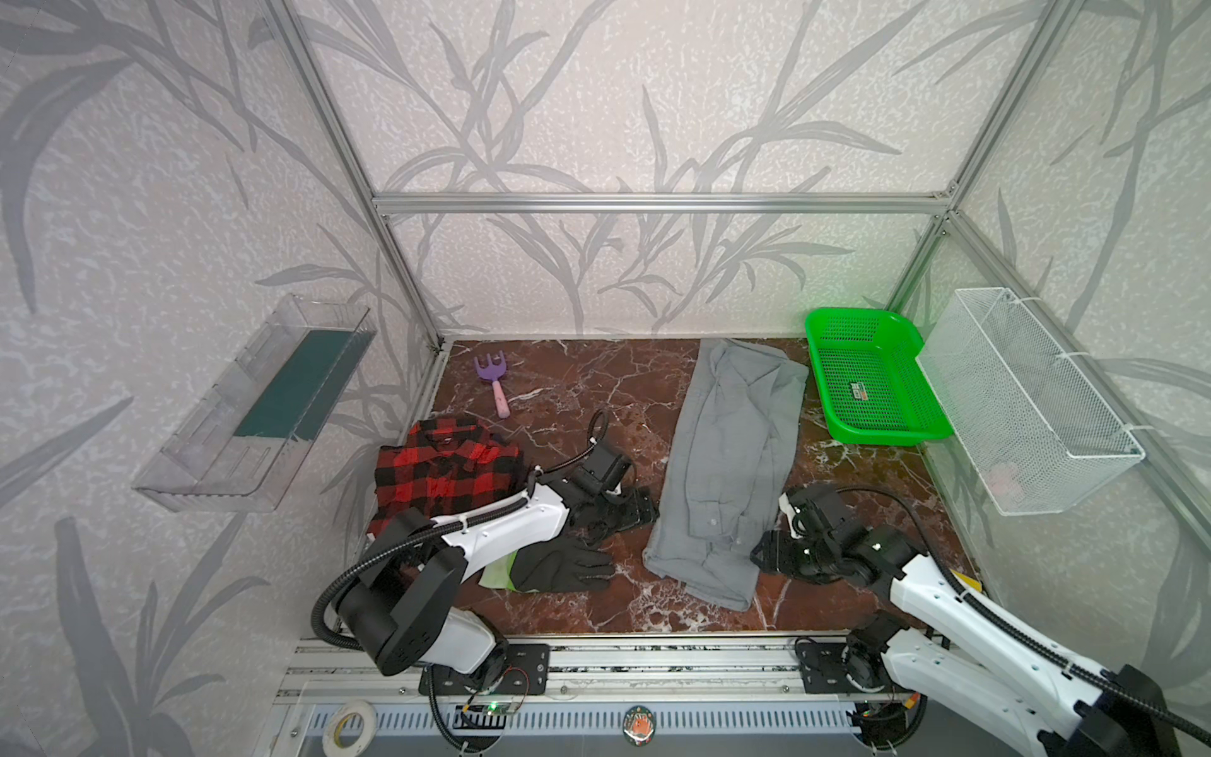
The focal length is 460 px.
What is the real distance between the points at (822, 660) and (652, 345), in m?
0.777
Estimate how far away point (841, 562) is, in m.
0.601
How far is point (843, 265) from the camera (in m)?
1.126
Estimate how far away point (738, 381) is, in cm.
112.4
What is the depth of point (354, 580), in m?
0.455
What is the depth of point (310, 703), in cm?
73.0
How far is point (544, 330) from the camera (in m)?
1.284
